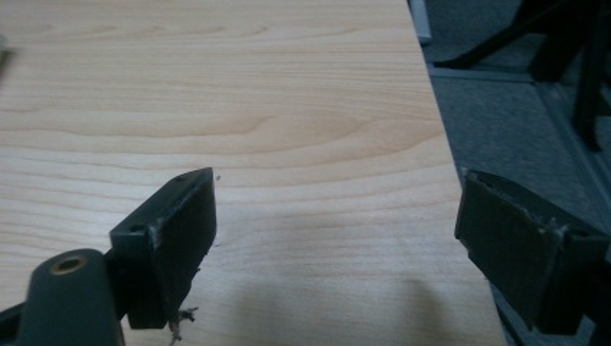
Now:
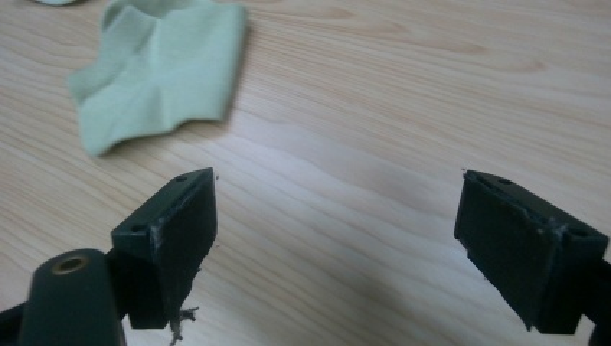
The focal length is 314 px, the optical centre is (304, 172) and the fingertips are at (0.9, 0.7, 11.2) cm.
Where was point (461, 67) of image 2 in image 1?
[206, 41]
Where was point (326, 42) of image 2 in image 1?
[90, 48]
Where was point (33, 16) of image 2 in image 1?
out of view
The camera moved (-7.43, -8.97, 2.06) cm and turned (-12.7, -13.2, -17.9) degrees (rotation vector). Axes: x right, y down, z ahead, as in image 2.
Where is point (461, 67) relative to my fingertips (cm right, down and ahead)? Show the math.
Same point in image 1: (206, 41)
Lens distortion: small
Without the rotation = (206, 41) rotated by (12.7, 13.2, 17.9) degrees = (333, -60)
Shift in x = 333 - 461 = -128 px
Pixels from centre = 333 - 304 = 29 px
Depth = (focal length * move right - pixels from centre * move ahead) / shift = (314 * (-7.43) - 29 * 2.06) / (-128) = (-2333.02 - 59.74) / (-128) = -2392.76 / (-128) = 18.7 cm
Right of the camera = (x - centre x) * depth / focal length = (461 - 304) * 18.7 / 314 = 9.3 cm
Down from the camera = (y - centre y) * depth / focal length = (67 - 172) * 18.7 / 314 = -6.3 cm
From the fingertips = (right, down, depth) - fingertips = (9.3, -6.3, 18.7) - (0.9, 0.7, 11.2) = (8.4, -7.0, 7.5) cm
Is that point where the fingertips would close? no
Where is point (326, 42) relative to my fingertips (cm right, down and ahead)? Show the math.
Same point in image 1: (90, 48)
Lens distortion: small
Without the rotation = (90, 48) rotated by (12.7, 13.2, 17.9) degrees = (219, -74)
Shift in y = -74 - 42 = -116 px
Pixels from centre = -74 - 172 = -246 px
Depth = (focal length * move down - pixels from centre * move ahead) / shift = (314 * (-8.97) - (-246) * 2.06) / (-116) = (-2816.58 - (-506.76)) / (-116) = -2309.82 / (-116) = 19.9 cm
Right of the camera = (x - centre x) * depth / focal length = (326 - 304) * 19.9 / 314 = 1.4 cm
Down from the camera = (y - centre y) * depth / focal length = (42 - 172) * 19.9 / 314 = -8.2 cm
From the fingertips = (right, down, depth) - fingertips = (1.4, -8.2, 19.9) - (0.9, 0.7, 11.2) = (0.5, -8.9, 8.7) cm
Is that point where the fingertips would close? no
